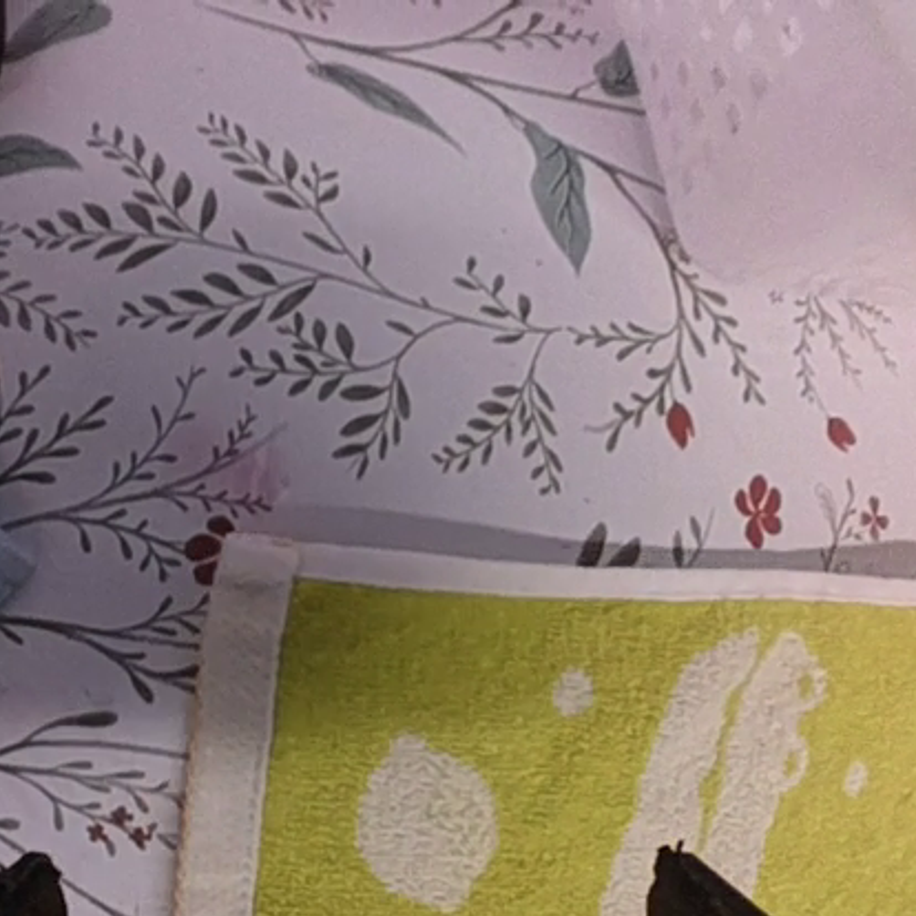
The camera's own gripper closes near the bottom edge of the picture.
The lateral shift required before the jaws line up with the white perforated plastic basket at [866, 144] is 7.4 cm right.
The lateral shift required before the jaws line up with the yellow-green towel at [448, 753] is 1.8 cm right.
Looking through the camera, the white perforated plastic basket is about 8.3 cm away.
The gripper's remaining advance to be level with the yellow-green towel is 5.2 cm.
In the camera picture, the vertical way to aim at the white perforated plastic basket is up.
